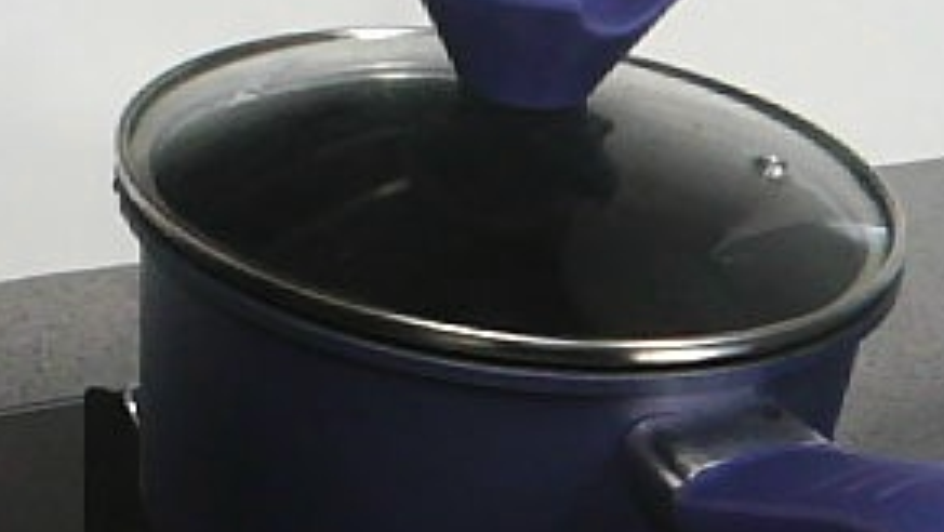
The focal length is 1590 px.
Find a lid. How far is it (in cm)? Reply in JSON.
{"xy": [293, 176], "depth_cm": 31.7}
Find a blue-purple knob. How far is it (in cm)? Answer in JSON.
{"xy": [536, 8], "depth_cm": 30.2}
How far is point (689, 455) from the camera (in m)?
0.28
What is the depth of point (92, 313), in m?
0.57
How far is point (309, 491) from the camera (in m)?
0.30
